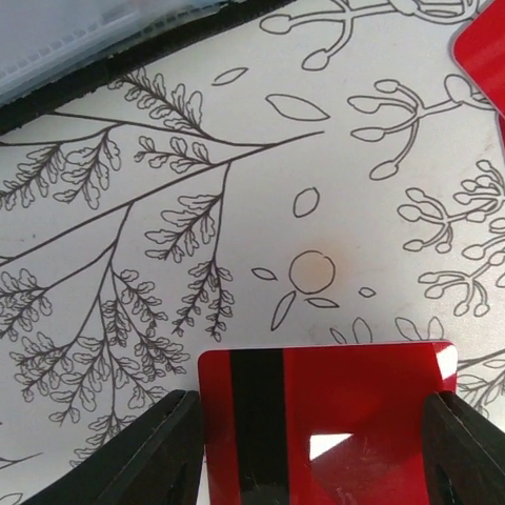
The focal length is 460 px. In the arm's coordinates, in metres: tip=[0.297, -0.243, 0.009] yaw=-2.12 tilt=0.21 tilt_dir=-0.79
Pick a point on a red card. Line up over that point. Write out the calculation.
Red card: at (336, 397)
Where the gripper would land: (314, 413)
Gap right in the image ≈ 0.005 m
Gap up in the image ≈ 0.003 m
Image right, in the arm's axes = (cos(yaw), sin(yaw)) = (cos(-2.12), sin(-2.12)) = (-0.522, -0.853)
Image up, in the arm's axes = (-sin(yaw), cos(yaw)) = (0.853, -0.522)
Move = gap right * image right + gap up * image up = 0.005 * (-0.522, -0.853) + 0.003 * (0.853, -0.522) = (0.000, -0.006) m
New position = tip + move = (0.297, -0.243) + (0.000, -0.006) = (0.297, -0.249) m
Length of the move = sqrt(0.000^2 + (-0.006)^2) = 0.006 m
Already lined up (within 0.02 m)? 0.006 < 0.02, so yes
